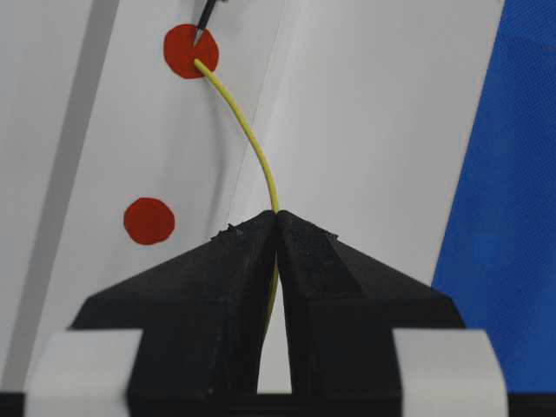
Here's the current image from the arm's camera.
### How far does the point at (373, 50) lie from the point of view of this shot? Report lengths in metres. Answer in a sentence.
In this image, the depth of the point at (373, 50) is roughly 0.216 m.

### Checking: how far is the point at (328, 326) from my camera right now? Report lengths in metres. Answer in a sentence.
Looking through the camera, the point at (328, 326) is about 0.073 m away.

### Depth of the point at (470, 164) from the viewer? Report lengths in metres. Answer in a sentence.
The range from the camera to the point at (470, 164) is 0.227 m.

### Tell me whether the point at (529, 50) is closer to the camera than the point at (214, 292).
No

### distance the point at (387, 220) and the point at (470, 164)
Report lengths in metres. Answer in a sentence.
The vector from the point at (387, 220) to the point at (470, 164) has a length of 0.042 m.

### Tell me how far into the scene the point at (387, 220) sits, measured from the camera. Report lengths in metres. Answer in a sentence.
The camera is separated from the point at (387, 220) by 0.221 m.

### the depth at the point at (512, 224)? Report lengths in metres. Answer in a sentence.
From where the picture was taken, the point at (512, 224) is about 0.231 m away.

